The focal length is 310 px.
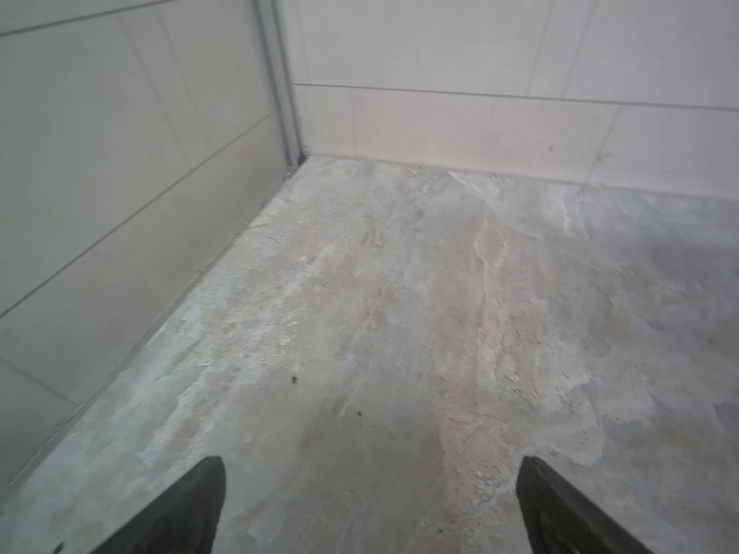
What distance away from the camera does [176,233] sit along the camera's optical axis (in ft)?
1.07

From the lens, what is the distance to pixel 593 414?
0.19 metres

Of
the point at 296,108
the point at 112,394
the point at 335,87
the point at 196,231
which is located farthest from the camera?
the point at 296,108

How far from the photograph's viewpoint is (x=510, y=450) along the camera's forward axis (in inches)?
6.86

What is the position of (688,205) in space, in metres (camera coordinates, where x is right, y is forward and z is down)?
(0.337, 0.328, -0.070)

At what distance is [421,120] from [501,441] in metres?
0.37

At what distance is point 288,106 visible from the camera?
44.1 centimetres

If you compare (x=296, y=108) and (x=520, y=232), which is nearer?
(x=520, y=232)

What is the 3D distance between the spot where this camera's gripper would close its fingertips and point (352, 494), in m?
0.09

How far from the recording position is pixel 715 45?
0.30 meters

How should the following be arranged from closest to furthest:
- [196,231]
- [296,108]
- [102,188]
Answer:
[102,188] → [196,231] → [296,108]

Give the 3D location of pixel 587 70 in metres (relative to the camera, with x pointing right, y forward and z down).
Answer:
(0.229, 0.336, -0.201)

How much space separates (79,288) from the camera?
9.75 inches

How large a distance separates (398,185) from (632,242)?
0.796 ft

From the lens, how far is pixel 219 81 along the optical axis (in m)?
0.35

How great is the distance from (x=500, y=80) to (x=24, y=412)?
520 millimetres

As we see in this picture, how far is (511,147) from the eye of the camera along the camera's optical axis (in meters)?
0.40

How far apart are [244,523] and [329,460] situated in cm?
5.1

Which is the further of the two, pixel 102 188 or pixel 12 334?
pixel 102 188

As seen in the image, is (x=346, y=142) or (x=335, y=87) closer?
(x=335, y=87)

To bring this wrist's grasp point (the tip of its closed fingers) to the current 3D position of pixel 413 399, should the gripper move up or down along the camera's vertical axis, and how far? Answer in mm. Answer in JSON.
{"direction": "down", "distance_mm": 19}

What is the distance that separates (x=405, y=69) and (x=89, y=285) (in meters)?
0.39

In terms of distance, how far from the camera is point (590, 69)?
0.33m

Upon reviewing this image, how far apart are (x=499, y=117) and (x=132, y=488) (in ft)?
1.53

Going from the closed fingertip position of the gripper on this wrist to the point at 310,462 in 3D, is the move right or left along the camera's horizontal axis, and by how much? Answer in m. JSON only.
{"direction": "left", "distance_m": 0.034}

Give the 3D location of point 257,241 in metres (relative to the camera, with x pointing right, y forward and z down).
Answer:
(-0.115, 0.319, -0.033)

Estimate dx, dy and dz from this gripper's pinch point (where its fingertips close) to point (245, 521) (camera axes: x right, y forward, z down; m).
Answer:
(-0.065, 0.065, 0.065)
